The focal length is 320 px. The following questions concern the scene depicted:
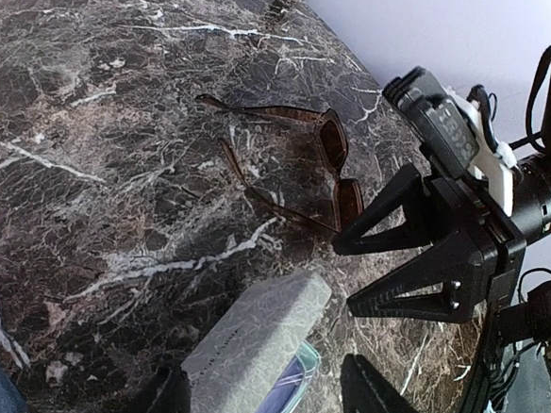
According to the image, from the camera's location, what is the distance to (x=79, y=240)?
18.1 cm

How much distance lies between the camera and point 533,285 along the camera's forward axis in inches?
20.62

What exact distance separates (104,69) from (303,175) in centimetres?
21.8

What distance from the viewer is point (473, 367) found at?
0.36 m

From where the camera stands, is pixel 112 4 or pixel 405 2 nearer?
pixel 112 4

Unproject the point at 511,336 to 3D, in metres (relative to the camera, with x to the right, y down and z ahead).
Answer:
(0.383, 0.208, 0.398)

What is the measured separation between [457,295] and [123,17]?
38.9cm

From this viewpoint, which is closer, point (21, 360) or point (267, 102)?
point (21, 360)

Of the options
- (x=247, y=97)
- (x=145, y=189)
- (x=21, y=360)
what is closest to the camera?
(x=21, y=360)

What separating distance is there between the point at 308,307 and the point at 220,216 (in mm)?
119

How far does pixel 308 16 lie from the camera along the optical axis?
531mm

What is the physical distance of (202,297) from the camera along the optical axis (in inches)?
8.41

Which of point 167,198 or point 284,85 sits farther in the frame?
point 284,85

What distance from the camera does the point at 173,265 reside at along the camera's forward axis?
212 mm

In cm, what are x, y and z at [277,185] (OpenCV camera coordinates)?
(0.2, -2.0, 29.8)

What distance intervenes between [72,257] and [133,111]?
0.433 ft

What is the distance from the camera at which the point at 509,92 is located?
46.7cm

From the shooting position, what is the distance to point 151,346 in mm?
180

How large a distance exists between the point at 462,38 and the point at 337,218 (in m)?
0.46

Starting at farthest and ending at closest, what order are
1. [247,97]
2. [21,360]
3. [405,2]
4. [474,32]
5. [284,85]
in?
[405,2] > [474,32] > [284,85] > [247,97] > [21,360]

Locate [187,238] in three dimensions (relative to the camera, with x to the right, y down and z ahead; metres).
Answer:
(-0.063, 0.023, 0.226)

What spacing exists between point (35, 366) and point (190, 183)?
0.17 m

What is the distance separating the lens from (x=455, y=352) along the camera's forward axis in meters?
0.35
